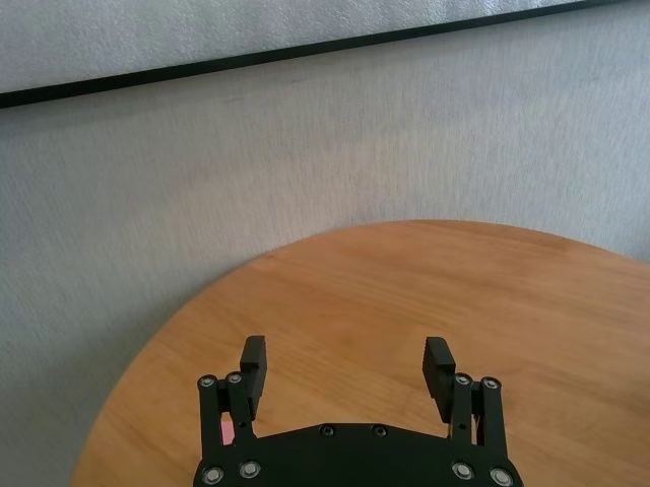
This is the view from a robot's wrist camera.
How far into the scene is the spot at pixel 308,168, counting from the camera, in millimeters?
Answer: 529 mm, roughly.
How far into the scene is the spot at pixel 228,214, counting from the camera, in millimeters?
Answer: 505 mm, roughly.
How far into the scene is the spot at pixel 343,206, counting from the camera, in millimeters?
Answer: 582 mm, roughly.
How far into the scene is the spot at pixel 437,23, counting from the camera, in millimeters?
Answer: 495 mm, roughly.
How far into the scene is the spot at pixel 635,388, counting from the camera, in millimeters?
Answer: 312 mm, roughly.
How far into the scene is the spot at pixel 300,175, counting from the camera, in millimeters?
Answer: 528 mm, roughly.
